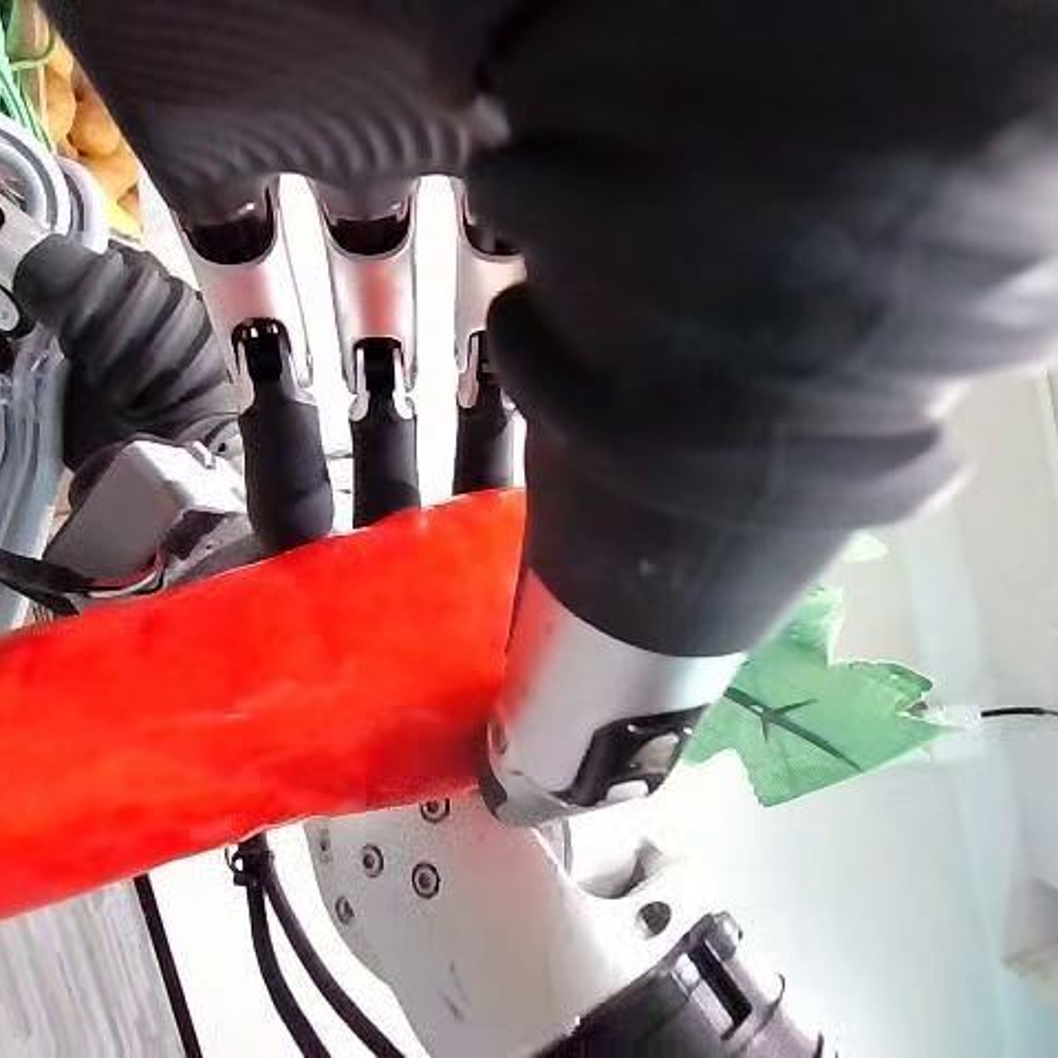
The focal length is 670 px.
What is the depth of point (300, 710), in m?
0.097
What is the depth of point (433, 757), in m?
0.101
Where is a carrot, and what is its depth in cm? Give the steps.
Position in the image: (128, 726)
Opposite edges: (90, 608), (165, 860)
Size in the image = sqrt((165 - 90)^2 + (860 - 608)^2) = 263 px
True size ≈ 4.1 cm
Distance from the camera = focal length * true size / size in the image = 670 * 4.1 / 263 = 10.4 cm
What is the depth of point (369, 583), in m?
0.105
